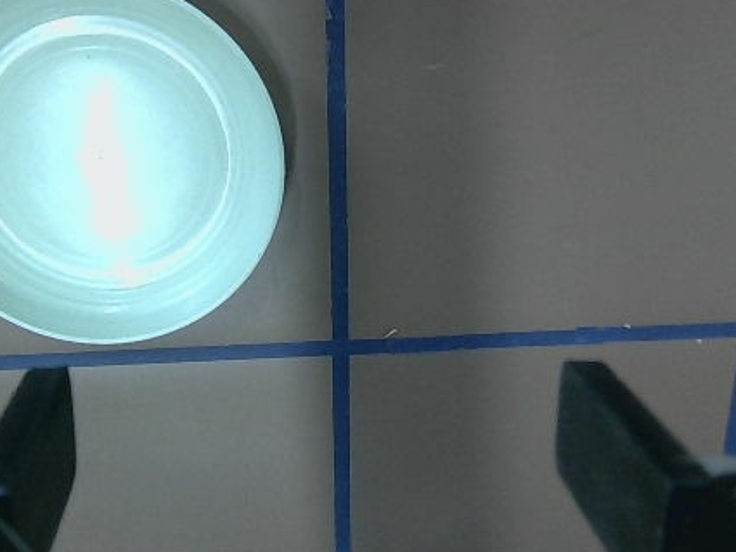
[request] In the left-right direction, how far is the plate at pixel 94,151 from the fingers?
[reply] left: 10.3 cm
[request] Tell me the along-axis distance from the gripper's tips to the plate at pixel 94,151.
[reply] approx. 27.2 cm
